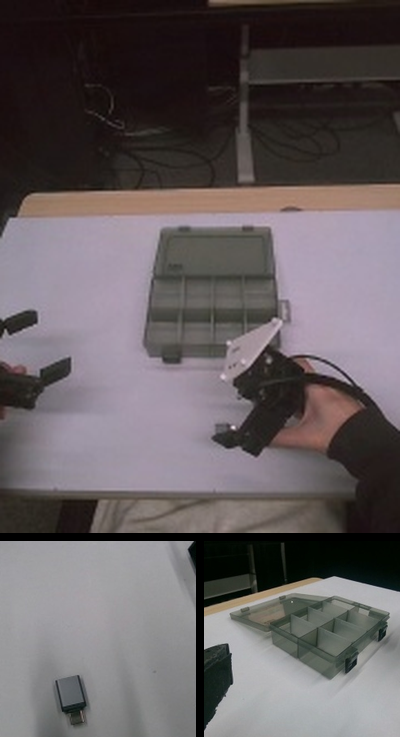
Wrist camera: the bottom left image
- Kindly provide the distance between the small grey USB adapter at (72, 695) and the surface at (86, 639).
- 3.9 centimeters
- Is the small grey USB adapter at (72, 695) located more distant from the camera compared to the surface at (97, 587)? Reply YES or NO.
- NO
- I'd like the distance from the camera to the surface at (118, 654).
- 15.2 centimeters
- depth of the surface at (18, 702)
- 13.6 centimeters
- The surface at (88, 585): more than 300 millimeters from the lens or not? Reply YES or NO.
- NO
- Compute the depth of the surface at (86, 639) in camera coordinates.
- 15.4 centimeters
